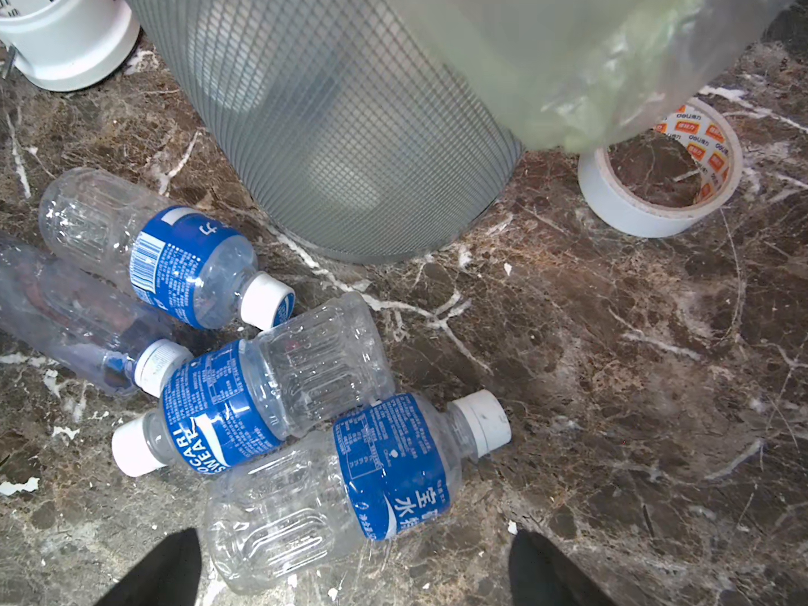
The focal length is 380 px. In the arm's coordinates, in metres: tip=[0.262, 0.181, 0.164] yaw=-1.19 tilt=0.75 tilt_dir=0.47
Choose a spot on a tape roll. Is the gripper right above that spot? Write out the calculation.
Tape roll: at (696, 125)
Where the gripper would land: (363, 505)
Offset right in the picture: about 0.234 m
Offset up in the picture: about 0.225 m
Picture right, in the arm's axes = (cos(yaw), sin(yaw)) = (cos(-1.19), sin(-1.19)) = (0.372, -0.928)
Picture up, in the arm's axes = (-sin(yaw), cos(yaw)) = (0.928, 0.372)
Move = offset right * picture right + offset up * picture up = 0.234 * (0.372, -0.928) + 0.225 * (0.928, 0.372) = (0.296, -0.133) m
Target = tip + move = (0.262, 0.181) + (0.296, -0.133) = (0.558, 0.048) m
Distance to move = sqrt(0.296^2 + (-0.133)^2) = 0.325 m
Lined up (within 0.02 m)? 0.325 >= 0.02, so no
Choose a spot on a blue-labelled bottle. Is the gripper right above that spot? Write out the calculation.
Blue-labelled bottle: at (169, 255)
Where the gripper would land: (363, 505)
Offset right in the picture: about -0.107 m
Offset up in the picture: about 0.125 m
Picture right, in the arm's axes = (cos(yaw), sin(yaw)) = (cos(-1.19), sin(-1.19)) = (0.372, -0.928)
Picture up, in the arm's axes = (-sin(yaw), cos(yaw)) = (0.928, 0.372)
Move = offset right * picture right + offset up * picture up = -0.107 * (0.372, -0.928) + 0.125 * (0.928, 0.372) = (0.076, 0.146) m
Target = tip + move = (0.262, 0.181) + (0.076, 0.146) = (0.338, 0.327) m
Distance to move = sqrt(0.076^2 + 0.146^2) = 0.165 m
Lined up (within 0.02 m)? 0.165 >= 0.02, so no
